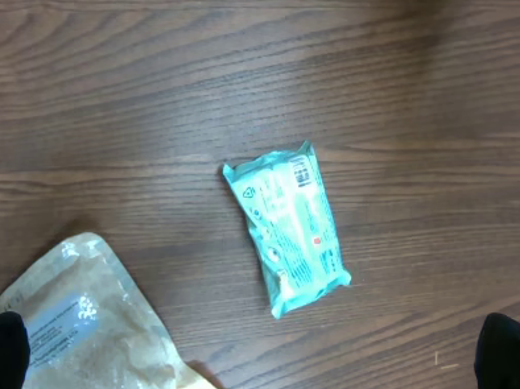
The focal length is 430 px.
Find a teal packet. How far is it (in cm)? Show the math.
Location: (276, 182)
Edges: (266, 155), (316, 298)
Span in pixels = sqrt((316 - 266)^2 + (298 - 155)^2) = 151 px
Physical span ≈ 12.5 cm
Depth = focal length * physical span / span in pixels = 430 * 12.5 / 151 = 35.6 cm
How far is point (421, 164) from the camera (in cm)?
40.0
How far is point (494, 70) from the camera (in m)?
0.414
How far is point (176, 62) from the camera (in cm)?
35.1
